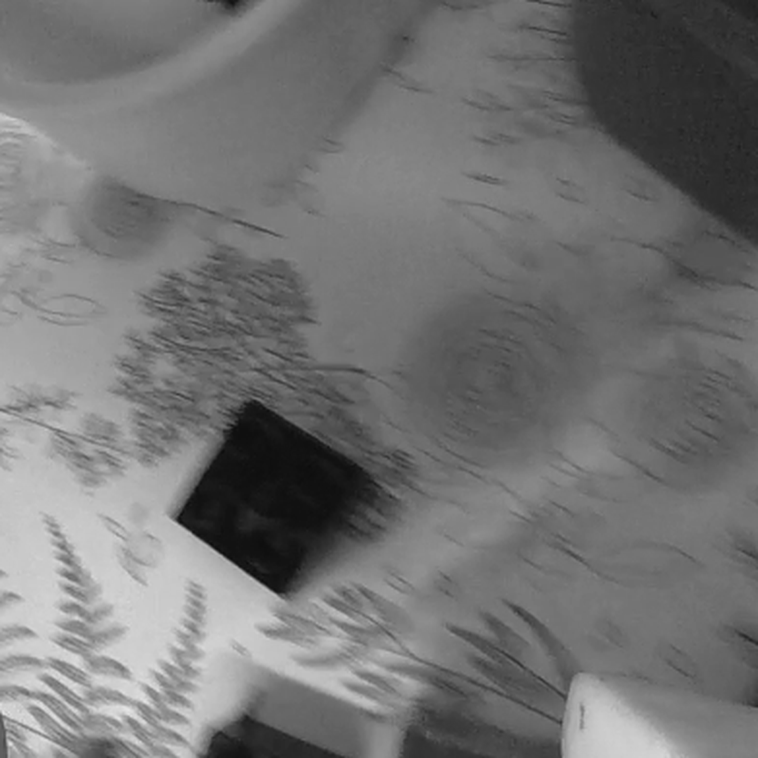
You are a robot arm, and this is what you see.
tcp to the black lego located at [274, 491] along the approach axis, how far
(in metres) The black lego located at [274, 491]: 0.068m.
